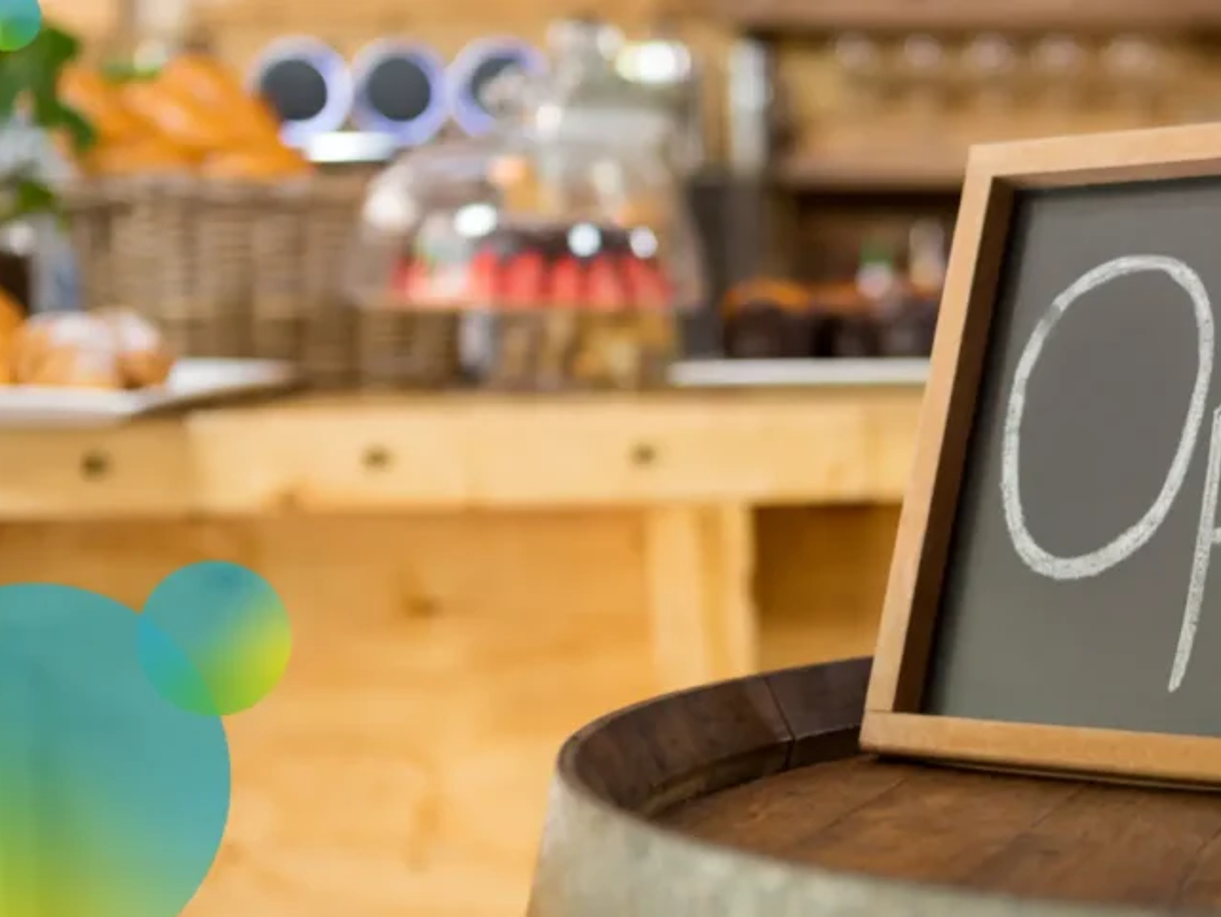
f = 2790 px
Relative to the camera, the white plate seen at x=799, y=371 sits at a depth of 9 ft.
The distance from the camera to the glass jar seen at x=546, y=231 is 9 ft.
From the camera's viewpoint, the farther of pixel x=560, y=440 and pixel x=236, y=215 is pixel x=236, y=215.
